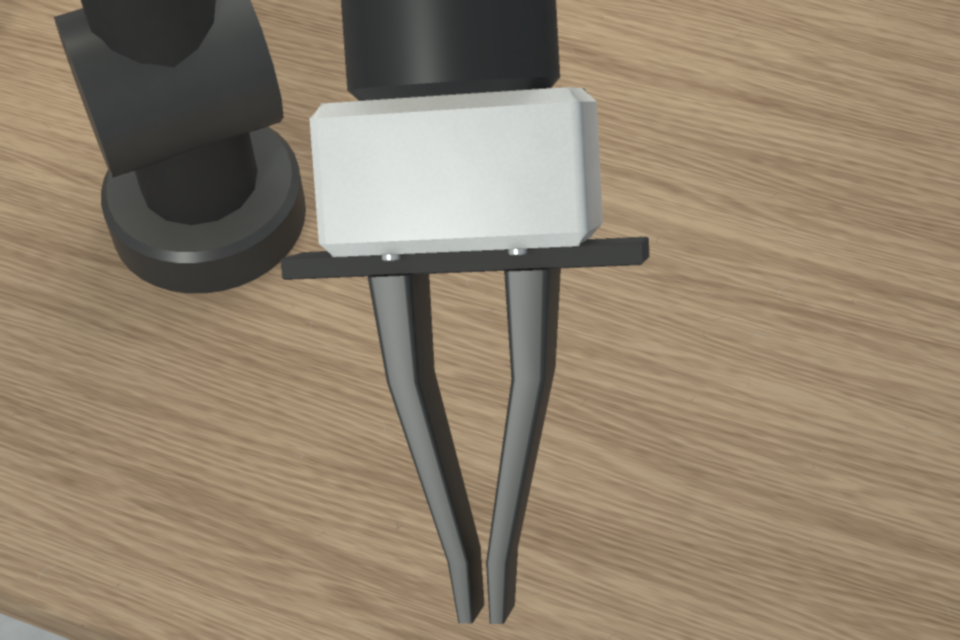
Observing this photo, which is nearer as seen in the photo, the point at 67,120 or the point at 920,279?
the point at 920,279

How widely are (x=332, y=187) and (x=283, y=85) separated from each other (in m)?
0.551

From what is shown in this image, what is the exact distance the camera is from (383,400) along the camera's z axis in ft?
2.645

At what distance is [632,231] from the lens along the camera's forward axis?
34.14 inches

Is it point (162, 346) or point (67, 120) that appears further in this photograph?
point (67, 120)

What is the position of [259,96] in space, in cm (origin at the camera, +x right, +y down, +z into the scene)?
(-10.8, -11.0, 76.7)

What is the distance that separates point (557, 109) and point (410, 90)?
3.7 cm

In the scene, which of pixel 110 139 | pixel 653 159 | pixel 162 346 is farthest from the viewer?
pixel 653 159

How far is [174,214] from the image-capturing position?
2.724 ft

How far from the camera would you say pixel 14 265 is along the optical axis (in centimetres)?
86.7

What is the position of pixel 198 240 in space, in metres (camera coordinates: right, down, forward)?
(-0.149, -0.042, 0.828)

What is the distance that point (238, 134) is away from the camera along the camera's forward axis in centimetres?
79.4

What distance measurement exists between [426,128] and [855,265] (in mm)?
498

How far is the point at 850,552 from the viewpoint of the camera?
0.747 m

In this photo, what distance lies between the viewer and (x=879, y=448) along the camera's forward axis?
78.0cm

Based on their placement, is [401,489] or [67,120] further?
[67,120]

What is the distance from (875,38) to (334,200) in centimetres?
62.6

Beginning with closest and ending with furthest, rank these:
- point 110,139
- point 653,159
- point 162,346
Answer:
point 110,139, point 162,346, point 653,159

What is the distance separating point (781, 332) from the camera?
2.702 feet

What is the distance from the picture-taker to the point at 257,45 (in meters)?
0.756

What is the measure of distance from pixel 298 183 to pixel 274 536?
203mm

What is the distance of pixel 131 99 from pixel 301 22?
25.0cm

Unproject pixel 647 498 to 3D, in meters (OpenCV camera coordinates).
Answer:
(0.082, 0.088, 0.767)
